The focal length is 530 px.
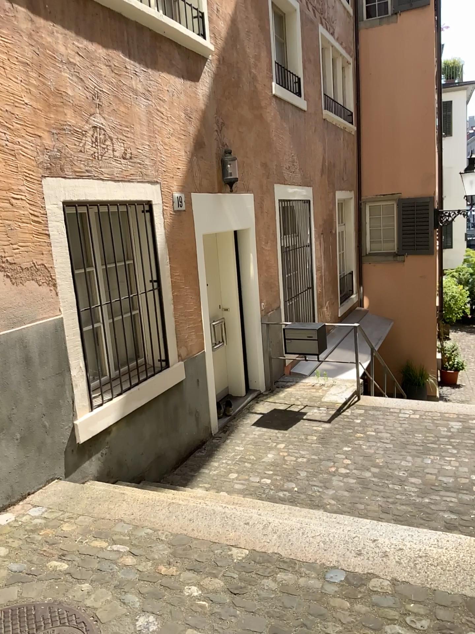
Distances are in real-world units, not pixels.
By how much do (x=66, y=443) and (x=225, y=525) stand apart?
1345 mm

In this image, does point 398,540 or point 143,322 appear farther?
point 143,322

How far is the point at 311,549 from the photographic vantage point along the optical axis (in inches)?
95.9

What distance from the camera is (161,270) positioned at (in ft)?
15.2

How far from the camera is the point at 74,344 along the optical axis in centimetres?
350

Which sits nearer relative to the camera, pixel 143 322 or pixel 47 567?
pixel 47 567

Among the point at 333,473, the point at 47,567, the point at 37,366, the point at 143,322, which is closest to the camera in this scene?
the point at 47,567

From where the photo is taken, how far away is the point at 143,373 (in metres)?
4.53

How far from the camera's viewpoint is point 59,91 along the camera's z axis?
335 centimetres

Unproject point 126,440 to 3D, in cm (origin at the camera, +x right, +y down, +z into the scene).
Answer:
(-86, 96, 404)

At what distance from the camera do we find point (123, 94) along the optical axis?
3975mm

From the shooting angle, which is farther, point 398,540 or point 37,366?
point 37,366

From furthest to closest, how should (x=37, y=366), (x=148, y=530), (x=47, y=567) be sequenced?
1. (x=37, y=366)
2. (x=148, y=530)
3. (x=47, y=567)

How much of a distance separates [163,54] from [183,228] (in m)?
1.46

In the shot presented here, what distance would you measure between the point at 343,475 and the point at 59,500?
2.30 meters

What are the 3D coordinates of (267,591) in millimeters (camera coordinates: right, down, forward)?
(118, 1138, 2166)

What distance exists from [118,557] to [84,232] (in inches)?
90.4

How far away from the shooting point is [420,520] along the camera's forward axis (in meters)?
3.65

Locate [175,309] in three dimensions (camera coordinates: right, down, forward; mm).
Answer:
(-566, -50, 4742)

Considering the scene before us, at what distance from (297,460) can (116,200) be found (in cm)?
269

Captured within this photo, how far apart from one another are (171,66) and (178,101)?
11.3 inches

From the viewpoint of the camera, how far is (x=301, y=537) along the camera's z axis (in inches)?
99.0

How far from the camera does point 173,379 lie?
15.0 ft
